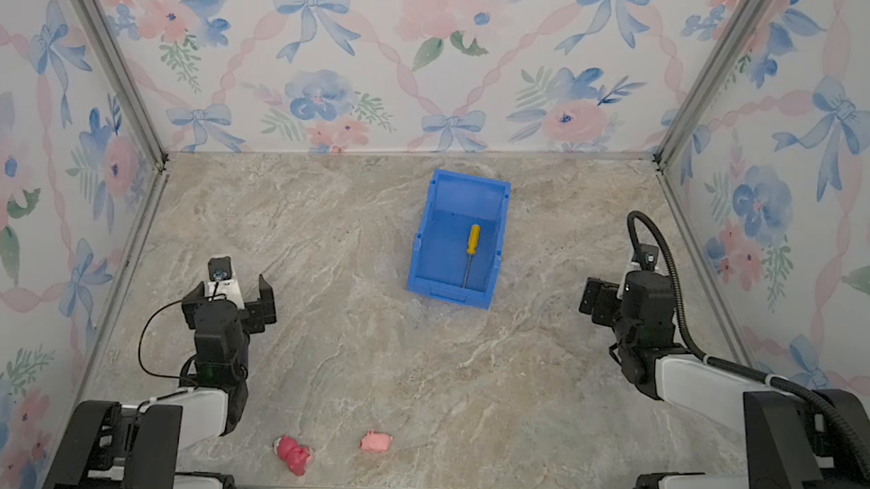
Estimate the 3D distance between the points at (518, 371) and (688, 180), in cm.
62.4
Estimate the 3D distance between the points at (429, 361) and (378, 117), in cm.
54.8
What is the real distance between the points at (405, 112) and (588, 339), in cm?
59.2
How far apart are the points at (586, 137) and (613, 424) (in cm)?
63.8
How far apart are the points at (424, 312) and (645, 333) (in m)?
0.382
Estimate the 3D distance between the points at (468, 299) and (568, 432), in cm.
26.2
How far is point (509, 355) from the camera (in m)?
0.928
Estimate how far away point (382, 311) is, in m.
0.979
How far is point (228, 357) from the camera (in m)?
0.708
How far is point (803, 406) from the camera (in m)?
0.490
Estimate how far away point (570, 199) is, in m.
1.148
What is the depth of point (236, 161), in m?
1.218
